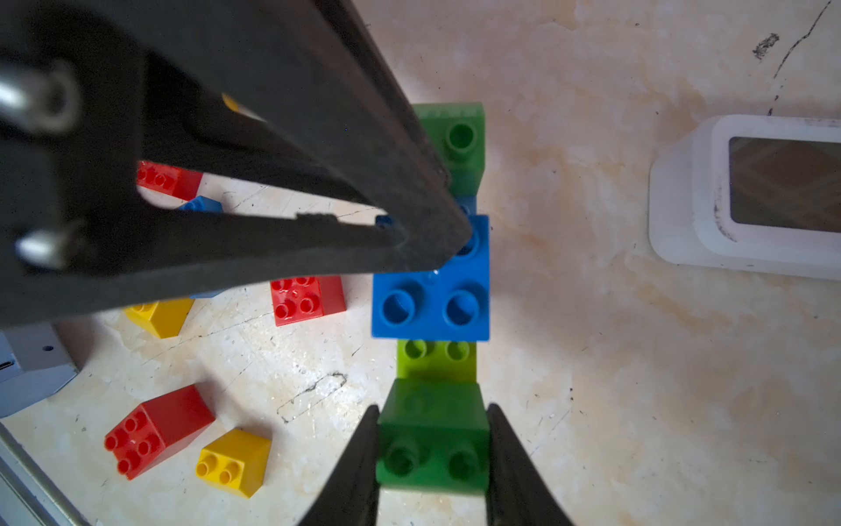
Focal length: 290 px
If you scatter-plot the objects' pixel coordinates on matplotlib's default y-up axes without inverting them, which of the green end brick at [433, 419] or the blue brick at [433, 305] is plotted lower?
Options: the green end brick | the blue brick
the blue brick
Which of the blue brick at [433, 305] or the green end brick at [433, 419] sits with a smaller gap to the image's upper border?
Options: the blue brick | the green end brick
the blue brick
